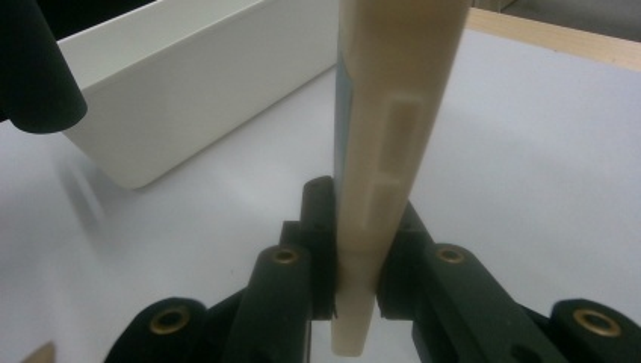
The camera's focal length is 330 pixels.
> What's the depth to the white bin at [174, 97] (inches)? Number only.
9.7
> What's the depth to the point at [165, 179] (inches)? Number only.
10.9
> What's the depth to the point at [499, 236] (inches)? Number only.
8.0
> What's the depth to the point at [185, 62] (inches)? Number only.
9.3
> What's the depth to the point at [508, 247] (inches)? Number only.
7.8
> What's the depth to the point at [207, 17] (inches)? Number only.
12.7
